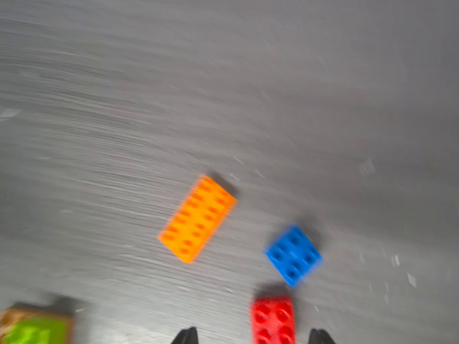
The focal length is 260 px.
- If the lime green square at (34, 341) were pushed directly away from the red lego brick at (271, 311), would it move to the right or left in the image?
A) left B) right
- A
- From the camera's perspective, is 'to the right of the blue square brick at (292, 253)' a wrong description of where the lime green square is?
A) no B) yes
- B
